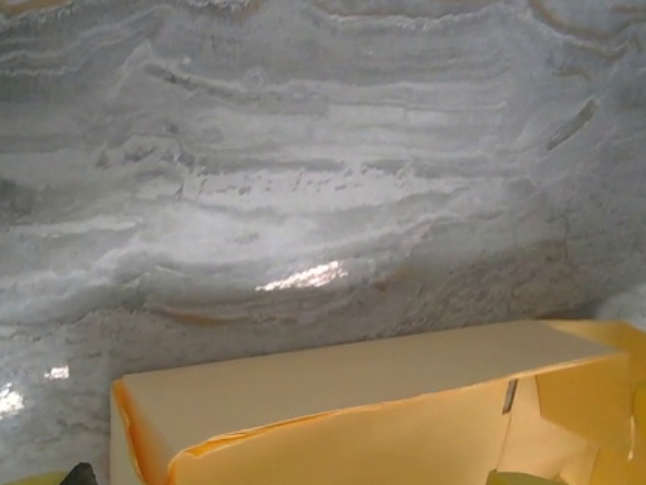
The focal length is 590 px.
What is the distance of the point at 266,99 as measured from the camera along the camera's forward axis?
0.462 ft

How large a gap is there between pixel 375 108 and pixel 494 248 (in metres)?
0.068

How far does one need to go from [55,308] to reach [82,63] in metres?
0.053

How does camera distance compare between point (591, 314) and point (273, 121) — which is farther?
point (591, 314)

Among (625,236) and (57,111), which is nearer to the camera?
(57,111)

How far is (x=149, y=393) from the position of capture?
128 mm

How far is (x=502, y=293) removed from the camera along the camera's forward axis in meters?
0.204

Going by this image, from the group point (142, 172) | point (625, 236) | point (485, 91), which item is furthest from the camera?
point (625, 236)

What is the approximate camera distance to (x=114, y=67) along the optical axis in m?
0.121

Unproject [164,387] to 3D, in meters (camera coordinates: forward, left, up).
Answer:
(0.133, 0.037, -0.034)

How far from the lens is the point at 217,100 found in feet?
0.442

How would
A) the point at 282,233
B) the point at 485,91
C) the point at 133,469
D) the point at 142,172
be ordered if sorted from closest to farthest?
the point at 133,469, the point at 142,172, the point at 282,233, the point at 485,91

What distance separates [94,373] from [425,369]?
8.6cm

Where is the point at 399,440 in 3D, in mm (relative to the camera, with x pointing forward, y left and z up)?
(188, -25, -64)

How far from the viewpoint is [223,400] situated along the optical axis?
0.128m

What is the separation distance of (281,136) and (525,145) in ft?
0.284

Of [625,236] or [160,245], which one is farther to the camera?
[625,236]

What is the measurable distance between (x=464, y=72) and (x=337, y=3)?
0.045 meters

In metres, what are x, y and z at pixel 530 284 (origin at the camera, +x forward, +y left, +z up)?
(0.211, -0.072, -0.015)

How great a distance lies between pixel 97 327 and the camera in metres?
0.132

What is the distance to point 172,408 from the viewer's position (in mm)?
122

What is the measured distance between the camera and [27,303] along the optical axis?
123mm
